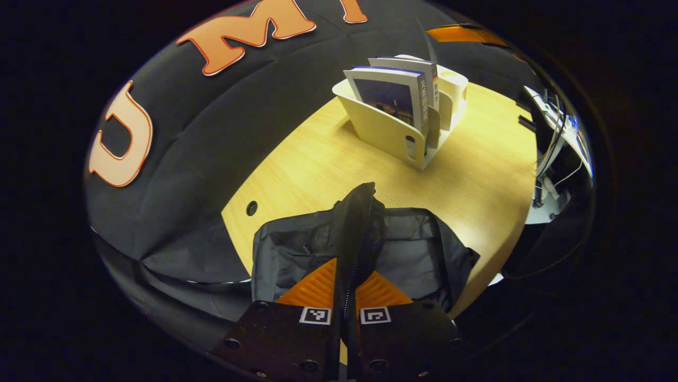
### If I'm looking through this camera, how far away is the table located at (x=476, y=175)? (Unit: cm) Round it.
30 centimetres.

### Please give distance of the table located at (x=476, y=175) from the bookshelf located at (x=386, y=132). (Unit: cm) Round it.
25 centimetres.

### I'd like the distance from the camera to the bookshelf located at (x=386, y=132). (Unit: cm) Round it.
33 centimetres.

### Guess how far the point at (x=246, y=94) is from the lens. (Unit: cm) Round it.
35 centimetres.

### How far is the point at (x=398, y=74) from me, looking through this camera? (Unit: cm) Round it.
18 centimetres.

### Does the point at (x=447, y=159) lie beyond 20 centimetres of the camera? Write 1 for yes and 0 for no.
1

